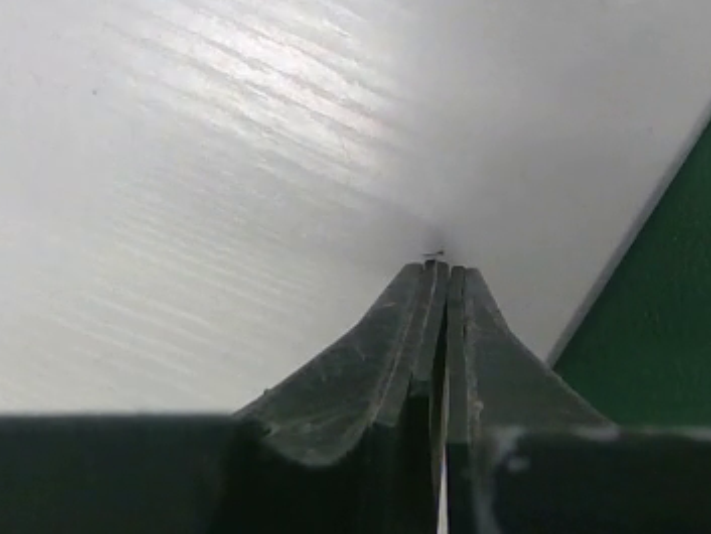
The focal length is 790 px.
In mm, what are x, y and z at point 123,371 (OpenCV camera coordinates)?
(-50, 22, 184)

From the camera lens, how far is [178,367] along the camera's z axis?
0.595 ft

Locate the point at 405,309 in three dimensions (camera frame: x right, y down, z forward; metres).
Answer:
(0.008, 0.006, 0.115)

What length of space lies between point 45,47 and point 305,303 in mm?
69

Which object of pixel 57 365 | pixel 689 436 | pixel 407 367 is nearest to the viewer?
pixel 689 436

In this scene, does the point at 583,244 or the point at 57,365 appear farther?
the point at 57,365

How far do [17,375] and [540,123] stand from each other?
5.10 inches

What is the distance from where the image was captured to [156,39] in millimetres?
148

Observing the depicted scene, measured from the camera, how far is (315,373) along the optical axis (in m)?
0.09

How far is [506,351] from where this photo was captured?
0.319 ft

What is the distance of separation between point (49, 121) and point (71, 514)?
140 mm

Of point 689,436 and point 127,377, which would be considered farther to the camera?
point 127,377

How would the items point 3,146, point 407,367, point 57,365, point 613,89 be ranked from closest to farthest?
point 407,367 < point 613,89 < point 3,146 < point 57,365

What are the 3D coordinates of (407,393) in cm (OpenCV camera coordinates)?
(0.6, 1.4, 8.7)

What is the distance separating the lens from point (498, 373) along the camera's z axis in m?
0.09

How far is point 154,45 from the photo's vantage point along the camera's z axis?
14.9 centimetres

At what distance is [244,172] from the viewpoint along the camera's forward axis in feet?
0.51

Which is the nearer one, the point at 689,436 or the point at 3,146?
the point at 689,436

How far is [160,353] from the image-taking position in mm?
180

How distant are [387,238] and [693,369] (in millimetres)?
68

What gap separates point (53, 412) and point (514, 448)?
18.5cm

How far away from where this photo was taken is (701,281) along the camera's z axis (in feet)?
0.48

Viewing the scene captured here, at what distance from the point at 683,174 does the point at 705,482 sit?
119 mm
